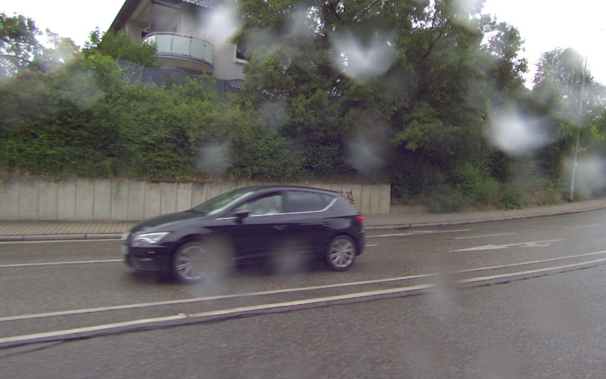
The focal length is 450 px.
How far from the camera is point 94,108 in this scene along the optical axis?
44.4 feet

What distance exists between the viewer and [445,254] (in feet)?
32.1

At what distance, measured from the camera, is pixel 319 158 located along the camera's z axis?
1697 cm

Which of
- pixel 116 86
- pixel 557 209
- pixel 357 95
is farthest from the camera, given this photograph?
pixel 557 209

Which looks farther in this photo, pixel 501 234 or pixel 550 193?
pixel 550 193

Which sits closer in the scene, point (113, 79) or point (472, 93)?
point (113, 79)

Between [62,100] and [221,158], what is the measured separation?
502 centimetres

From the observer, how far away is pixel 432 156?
69.8 ft

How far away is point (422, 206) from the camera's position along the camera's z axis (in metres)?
20.1

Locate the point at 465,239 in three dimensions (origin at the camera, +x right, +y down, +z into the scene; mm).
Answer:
(4423, 1303, 12249)

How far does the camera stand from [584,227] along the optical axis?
1550 cm

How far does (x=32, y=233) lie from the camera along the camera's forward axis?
11.5 m

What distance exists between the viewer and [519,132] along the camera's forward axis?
24.6 meters

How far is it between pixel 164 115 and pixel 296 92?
17.2 feet

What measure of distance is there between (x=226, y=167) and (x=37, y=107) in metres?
5.89

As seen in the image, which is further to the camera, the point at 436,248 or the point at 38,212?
the point at 38,212

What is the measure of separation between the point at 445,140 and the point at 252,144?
8228 millimetres

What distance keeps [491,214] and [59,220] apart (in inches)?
665

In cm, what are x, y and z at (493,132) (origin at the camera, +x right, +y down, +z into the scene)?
(1020, -292, 2401)

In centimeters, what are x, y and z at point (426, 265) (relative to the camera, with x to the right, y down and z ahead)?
(229, 134, 830)

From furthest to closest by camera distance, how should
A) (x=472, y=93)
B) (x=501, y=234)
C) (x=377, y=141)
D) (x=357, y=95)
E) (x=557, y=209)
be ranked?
(x=557, y=209), (x=472, y=93), (x=377, y=141), (x=357, y=95), (x=501, y=234)

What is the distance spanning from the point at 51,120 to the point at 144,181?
10.1ft

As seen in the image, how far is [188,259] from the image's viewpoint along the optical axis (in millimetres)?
6675
